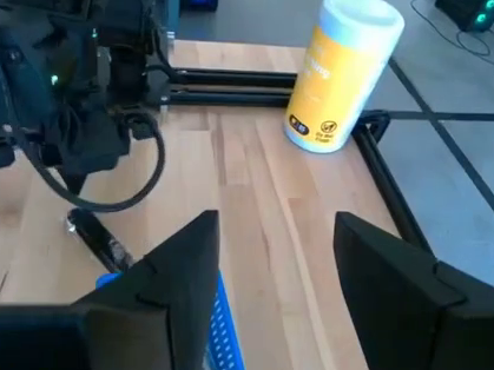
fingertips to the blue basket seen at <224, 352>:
27.4 centimetres
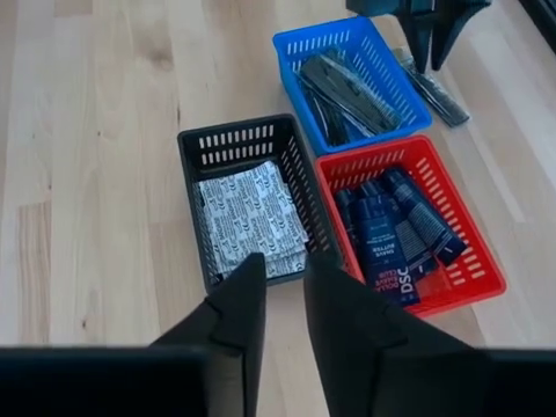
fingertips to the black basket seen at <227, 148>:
27.4 centimetres
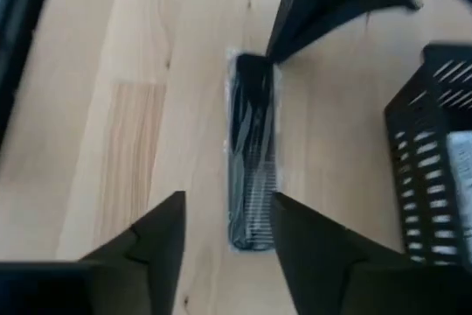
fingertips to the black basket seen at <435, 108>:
11.2 centimetres
